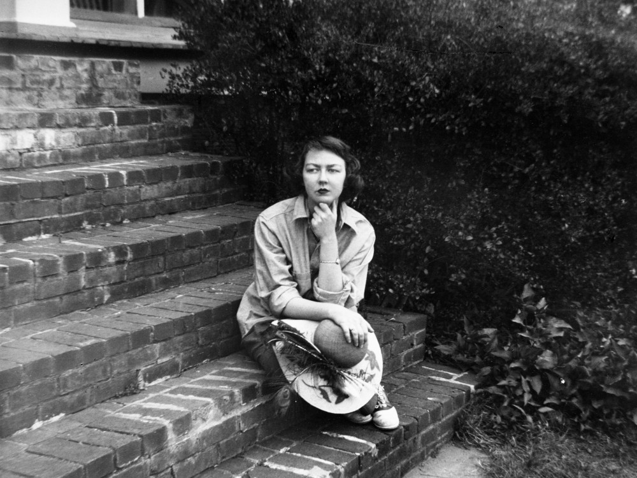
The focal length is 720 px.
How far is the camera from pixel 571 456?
3.63 meters

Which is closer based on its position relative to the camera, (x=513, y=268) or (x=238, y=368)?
(x=238, y=368)

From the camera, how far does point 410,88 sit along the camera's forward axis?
4277 mm

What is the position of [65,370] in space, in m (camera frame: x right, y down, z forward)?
(-0.99, 0.52, 2.83)

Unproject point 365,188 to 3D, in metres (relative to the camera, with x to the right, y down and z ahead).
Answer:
(0.30, -0.32, 4.53)

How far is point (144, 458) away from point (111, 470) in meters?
0.16

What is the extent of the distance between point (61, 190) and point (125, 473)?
181 centimetres

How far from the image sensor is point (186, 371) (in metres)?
3.36

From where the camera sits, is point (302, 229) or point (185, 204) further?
point (185, 204)

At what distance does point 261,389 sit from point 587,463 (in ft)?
5.52

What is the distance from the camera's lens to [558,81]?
4.13 metres

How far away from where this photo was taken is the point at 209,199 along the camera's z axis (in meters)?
4.78

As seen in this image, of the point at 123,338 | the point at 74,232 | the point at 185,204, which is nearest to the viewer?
the point at 123,338

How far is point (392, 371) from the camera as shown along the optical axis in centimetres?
421

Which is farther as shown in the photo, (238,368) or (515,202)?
(515,202)

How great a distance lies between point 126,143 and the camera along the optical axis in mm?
4781

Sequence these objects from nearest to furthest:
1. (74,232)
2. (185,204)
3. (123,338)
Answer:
(123,338) < (74,232) < (185,204)

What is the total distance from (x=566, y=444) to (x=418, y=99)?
6.89 ft

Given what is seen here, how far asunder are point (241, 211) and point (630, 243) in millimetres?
2429

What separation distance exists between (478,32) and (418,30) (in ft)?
1.17

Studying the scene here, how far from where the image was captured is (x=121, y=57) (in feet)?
18.8

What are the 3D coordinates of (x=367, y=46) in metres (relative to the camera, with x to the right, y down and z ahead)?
(0.30, -1.16, 4.33)

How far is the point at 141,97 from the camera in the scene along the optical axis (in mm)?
5699
